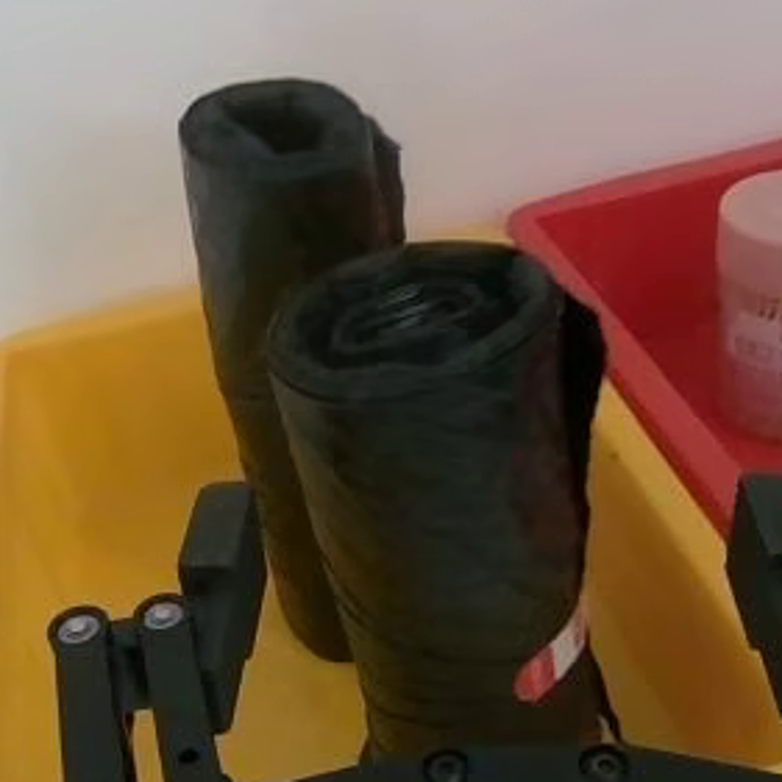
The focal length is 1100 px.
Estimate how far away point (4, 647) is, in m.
0.270
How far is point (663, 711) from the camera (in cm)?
29.6
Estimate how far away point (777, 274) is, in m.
0.352
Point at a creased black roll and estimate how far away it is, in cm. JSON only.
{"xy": [432, 368], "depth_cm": 16.2}
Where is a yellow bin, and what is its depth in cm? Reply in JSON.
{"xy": [98, 418], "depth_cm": 35.8}
